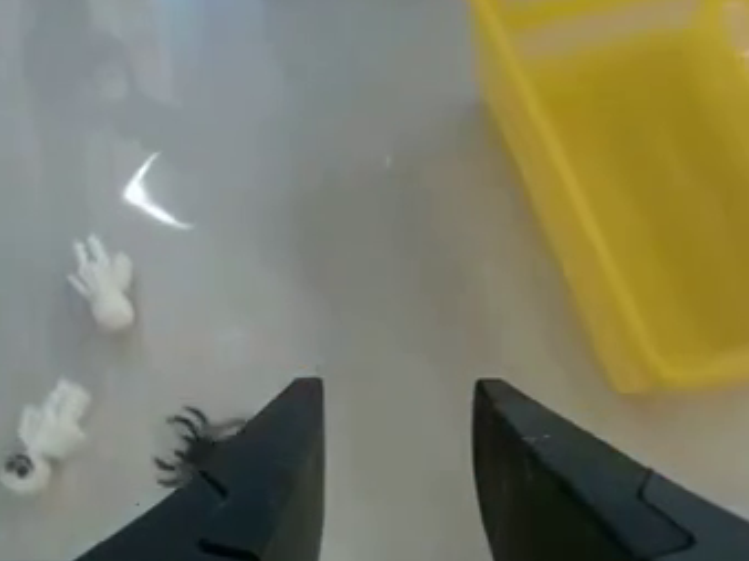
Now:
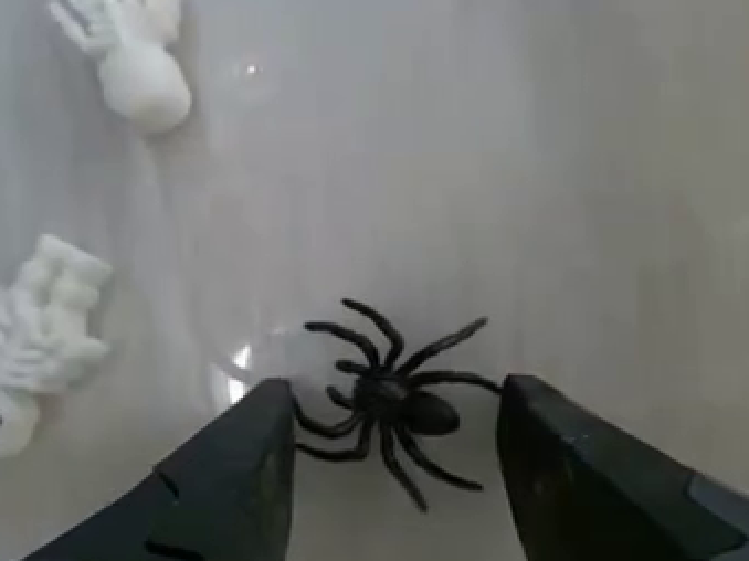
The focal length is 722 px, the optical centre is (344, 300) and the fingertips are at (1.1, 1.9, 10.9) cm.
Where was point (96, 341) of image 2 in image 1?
[83, 434]
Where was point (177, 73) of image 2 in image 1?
[129, 304]
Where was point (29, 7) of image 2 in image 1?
[57, 278]
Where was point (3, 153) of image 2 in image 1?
[40, 346]
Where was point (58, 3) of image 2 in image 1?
[72, 275]
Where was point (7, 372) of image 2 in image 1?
[38, 445]
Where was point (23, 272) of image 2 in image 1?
[49, 397]
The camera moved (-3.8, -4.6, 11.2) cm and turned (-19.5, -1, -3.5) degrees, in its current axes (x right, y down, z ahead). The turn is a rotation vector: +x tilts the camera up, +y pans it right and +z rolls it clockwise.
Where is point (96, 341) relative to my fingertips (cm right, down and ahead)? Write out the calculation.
Match in image 1: (83, 434)
Lens distortion: small
Corrected for the turn = (83, 434) rotated by (19.5, 1, 3.5) degrees = (97, 170)
Disparity in y = 170 - 341 = -171 px
Pixels from centre = 170 - 300 = -130 px
Depth = (focal length · move down - pixels from centre · move ahead) / disparity = (722 · (-4.6) - (-130) · 11.2) / (-171) = (-3321.2 - (-1456)) / (-171) = -1865.2 / (-171) = 10.9 cm
Right of the camera = (x - centre x) · depth / focal length = (96 - 344) · 10.9 / 722 = -3.7 cm
Down from the camera = (y - centre y) · depth / focal length = (341 - 300) · 10.9 / 722 = 0.6 cm
Offset = (right, down, depth) - fingertips = (-3.7, 0.6, 10.9) - (1.1, 1.9, 10.9) = (-4.8, -1.3, 0.0) cm
Would the fingertips close on that exact spot? maybe
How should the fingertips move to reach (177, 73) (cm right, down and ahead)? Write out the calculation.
Match in image 1: (129, 304)
Lens distortion: small
Corrected for the turn = (129, 304) rotated by (19.5, 1, 3.5) degrees = (138, 36)
Disparity in x = 138 - 177 = -39 px
Pixels from centre = 138 - 344 = -206 px
Depth = (focal length · move right - pixels from centre · move ahead) / disparity = (722 · (-3.8) - (-206) · 11.2) / (-39) = (-2743.6 - (-2307.2)) / (-39) = -436.4 / (-39) = 11.2 cm
Right of the camera = (x - centre x) · depth / focal length = (177 - 344) · 11.2 / 722 = -2.6 cm
Down from the camera = (y - centre y) · depth / focal length = (73 - 300) · 11.2 / 722 = -3.5 cm
Offset = (right, down, depth) - fingertips = (-2.6, -3.5, 11.2) - (1.1, 1.9, 10.9) = (-3.7, -5.4, 0.3) cm
Would the fingertips close on that exact spot? no
